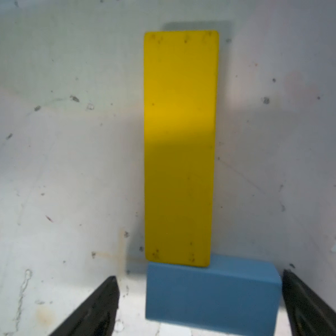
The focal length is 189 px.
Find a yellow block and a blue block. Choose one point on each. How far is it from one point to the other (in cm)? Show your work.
Yellow block: pixel (180, 145), depth ≈ 7.6 cm
Blue block: pixel (213, 294), depth ≈ 8.3 cm
Offset in the image plane ≈ 6.1 cm
Depth offset = 8.3 − 7.6 = 0.7 cm
Straight-line distance = √(offset in the image plane² + depth offset²) = √(6.1² + 0.7²) = 6.1 cm
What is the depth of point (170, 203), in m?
0.080
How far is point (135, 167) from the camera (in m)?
0.096
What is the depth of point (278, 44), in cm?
8.1
